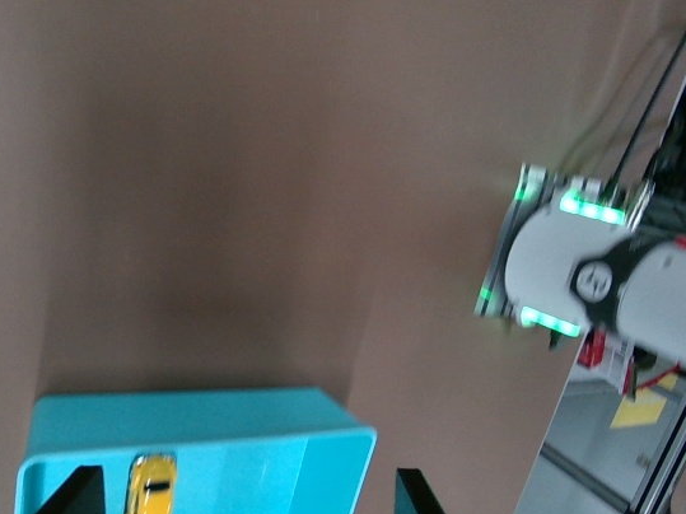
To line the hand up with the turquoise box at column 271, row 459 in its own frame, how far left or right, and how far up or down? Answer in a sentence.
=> To center the turquoise box at column 271, row 459 on the tool axis, the gripper moves 0.3 centimetres left and 17.3 centimetres down.
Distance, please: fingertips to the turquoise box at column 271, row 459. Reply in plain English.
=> Distance from the fingertips to the turquoise box at column 271, row 459: 43.9 centimetres.
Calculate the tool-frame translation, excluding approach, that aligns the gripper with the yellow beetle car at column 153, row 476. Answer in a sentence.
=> The gripper should go 11.9 centimetres left and 15.1 centimetres down.
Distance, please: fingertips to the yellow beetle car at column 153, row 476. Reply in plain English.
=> Distance from the fingertips to the yellow beetle car at column 153, row 476: 36.6 centimetres.
